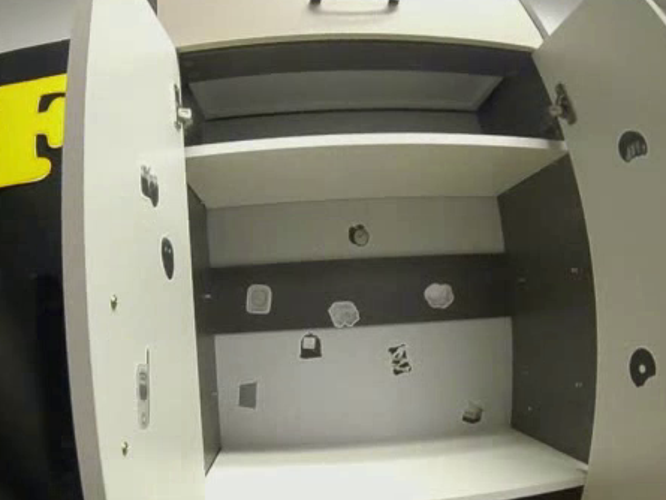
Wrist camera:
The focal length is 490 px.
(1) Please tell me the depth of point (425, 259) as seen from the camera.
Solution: 78.4 cm
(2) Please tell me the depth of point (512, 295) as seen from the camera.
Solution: 76.0 cm
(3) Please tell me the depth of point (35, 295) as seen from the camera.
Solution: 82.0 cm
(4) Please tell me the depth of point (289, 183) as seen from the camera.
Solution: 67.6 cm
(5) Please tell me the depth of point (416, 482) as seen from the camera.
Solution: 49.7 cm
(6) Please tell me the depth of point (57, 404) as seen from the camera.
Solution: 78.7 cm
